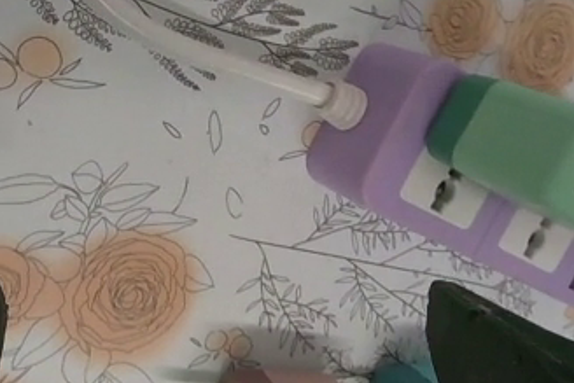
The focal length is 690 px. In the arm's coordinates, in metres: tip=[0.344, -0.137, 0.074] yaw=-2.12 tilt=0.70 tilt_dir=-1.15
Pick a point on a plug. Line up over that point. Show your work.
Plug: pixel (555, 149)
Where the gripper would land: (124, 211)
Gap right in the image: about 0.086 m
Gap up in the image: about 0.026 m
Image right, in the arm's axes = (cos(yaw), sin(yaw)) = (cos(-2.12), sin(-2.12)) = (-0.522, -0.853)
Image up, in the arm's axes = (-sin(yaw), cos(yaw)) = (0.853, -0.522)
Move = gap right * image right + gap up * image up = 0.086 * (-0.522, -0.853) + 0.026 * (0.853, -0.522) = (-0.023, -0.087) m
Target = tip + move = (0.344, -0.137) + (-0.023, -0.087) = (0.321, -0.224) m
Length of the move = sqrt((-0.023)^2 + (-0.087)^2) = 0.090 m
Already lined up (within 0.02 m)? 0.090 >= 0.02, so no
